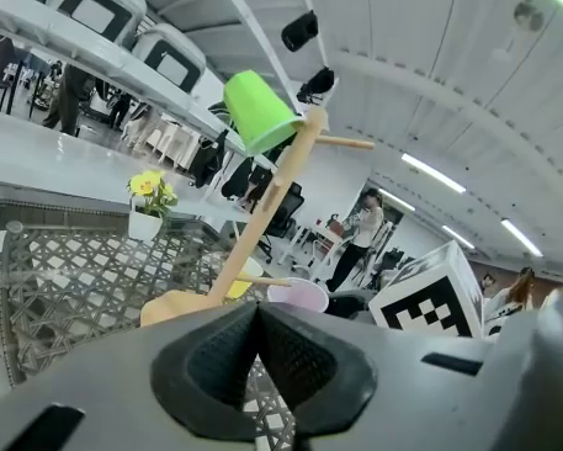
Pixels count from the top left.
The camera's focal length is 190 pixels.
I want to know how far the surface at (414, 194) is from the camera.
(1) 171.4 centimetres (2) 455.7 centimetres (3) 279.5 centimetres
2
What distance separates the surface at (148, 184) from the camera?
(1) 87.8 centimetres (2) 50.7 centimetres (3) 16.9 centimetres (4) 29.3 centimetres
4
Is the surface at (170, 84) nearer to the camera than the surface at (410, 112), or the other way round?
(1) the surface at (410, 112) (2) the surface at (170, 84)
2
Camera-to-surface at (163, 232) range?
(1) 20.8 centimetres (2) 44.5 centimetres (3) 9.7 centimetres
2
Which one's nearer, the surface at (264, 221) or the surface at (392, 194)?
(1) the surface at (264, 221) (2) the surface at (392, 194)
1
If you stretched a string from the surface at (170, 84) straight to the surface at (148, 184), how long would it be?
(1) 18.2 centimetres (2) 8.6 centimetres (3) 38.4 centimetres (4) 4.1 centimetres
3
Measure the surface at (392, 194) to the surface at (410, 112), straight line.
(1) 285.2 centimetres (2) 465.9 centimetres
1
